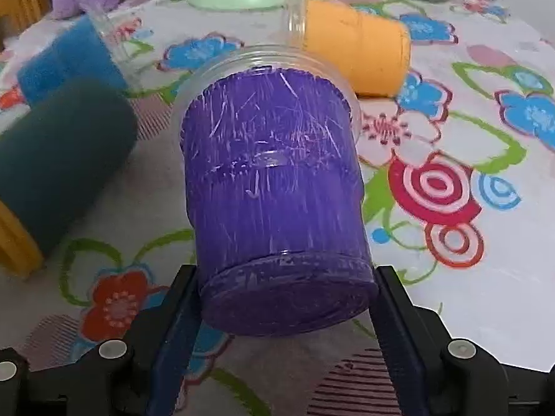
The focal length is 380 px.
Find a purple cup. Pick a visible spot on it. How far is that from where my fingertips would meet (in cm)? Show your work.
Where the fingertips would meet: at (289, 283), depth ~ 12.9 cm
Purple cup: at (266, 118), depth ~ 11.2 cm
Ahead = object depth - fingertip depth = 11.2 - 12.9 = -1.7 cm
Right of the fingertips ~ -0.7 cm
Down from the fingertips ~ -5.4 cm
Total distance = sqrt(ahead**2 + right**2 + down**2) = sqrt((-1.7)**2 + (-0.7)**2 + (-5.4)**2) = 5.7 cm
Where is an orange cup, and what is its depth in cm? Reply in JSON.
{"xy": [367, 48], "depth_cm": 22.1}
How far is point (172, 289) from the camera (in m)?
0.10
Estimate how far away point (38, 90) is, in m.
0.22
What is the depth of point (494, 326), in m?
0.13
